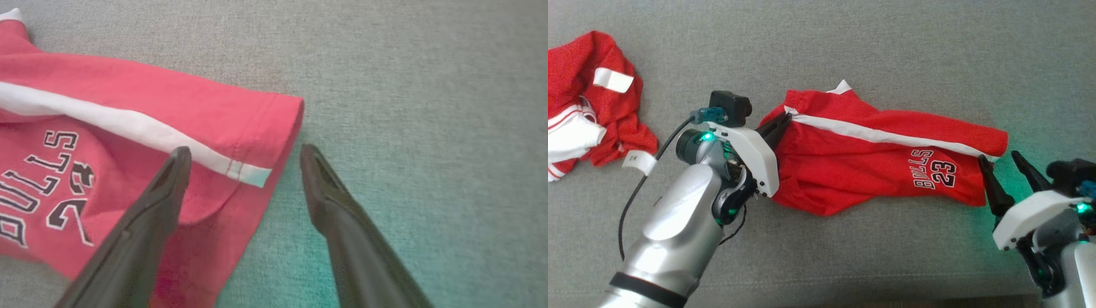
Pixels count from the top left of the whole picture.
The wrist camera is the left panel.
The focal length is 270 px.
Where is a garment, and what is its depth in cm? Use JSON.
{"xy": [108, 93], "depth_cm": 14.2}
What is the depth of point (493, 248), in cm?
10.9
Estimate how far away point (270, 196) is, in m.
0.127
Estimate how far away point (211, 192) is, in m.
0.126
